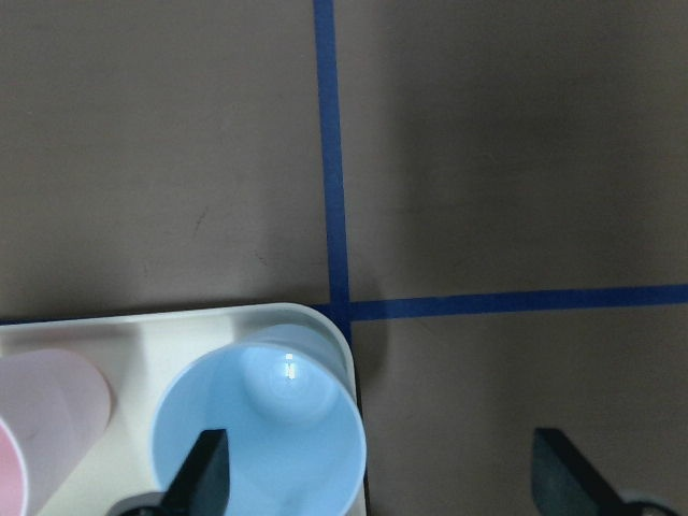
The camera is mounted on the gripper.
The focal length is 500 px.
Report the point-to-point distance between the spot at (658, 330) and the spot at (650, 318). Report lengths in centimetres.
The spot at (658, 330) and the spot at (650, 318) are 0.7 cm apart.
What distance is the spot at (650, 318) from the camera at (centimetres)?
The image puts the spot at (650, 318) at a depth of 25.5 cm.
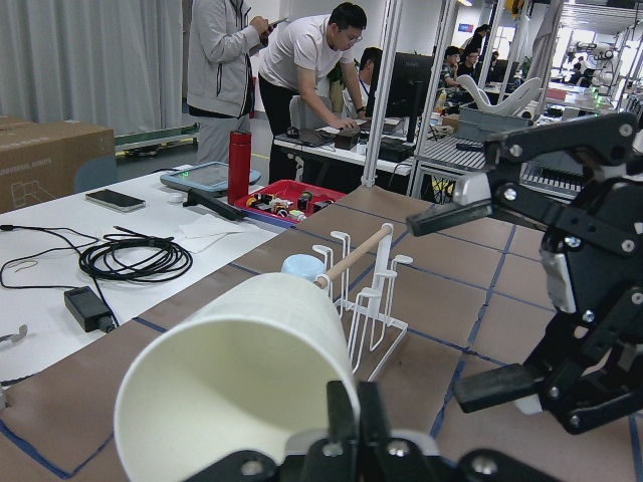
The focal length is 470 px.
Report the point-to-point distance between the spot at (16, 72) and the spot at (484, 405). Report lengths in centimetres.
The spot at (16, 72) and the spot at (484, 405) are 401.5 cm apart.
What distance is the spot at (194, 448) from the camera at (centimetres)?
The image puts the spot at (194, 448) at a depth of 18.3 cm.
